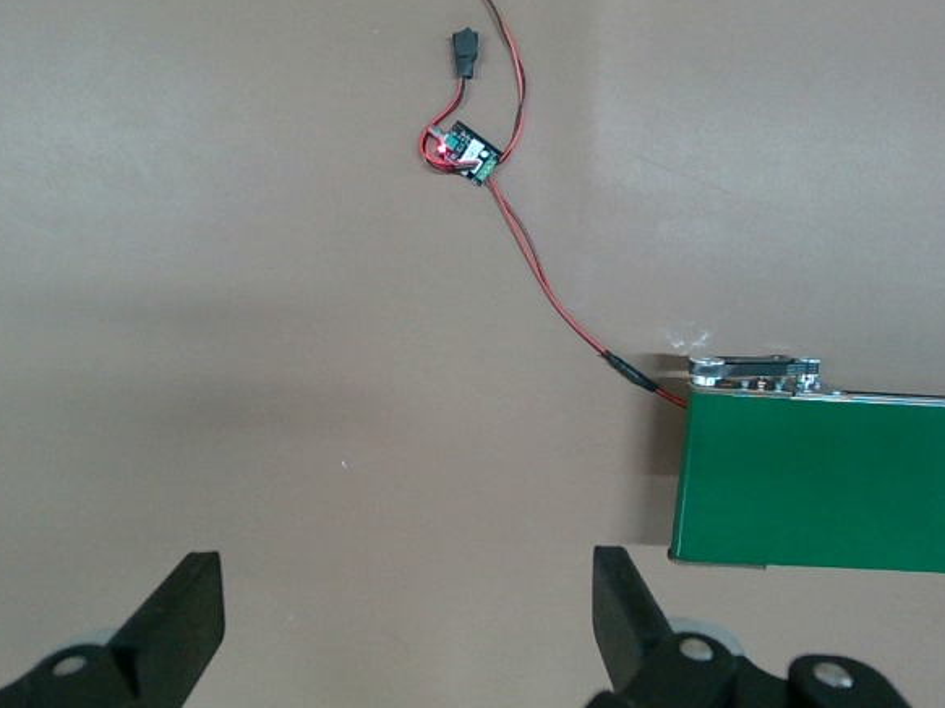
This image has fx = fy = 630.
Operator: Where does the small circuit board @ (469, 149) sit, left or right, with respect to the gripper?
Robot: Should be right.
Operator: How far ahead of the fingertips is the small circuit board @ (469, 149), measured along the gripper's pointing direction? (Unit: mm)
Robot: The small circuit board @ (469, 149): 393 millimetres.
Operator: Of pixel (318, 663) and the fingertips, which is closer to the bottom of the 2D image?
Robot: Pixel (318, 663) is closer to the bottom edge than the fingertips.
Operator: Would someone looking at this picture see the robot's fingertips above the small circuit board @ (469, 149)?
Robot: No.
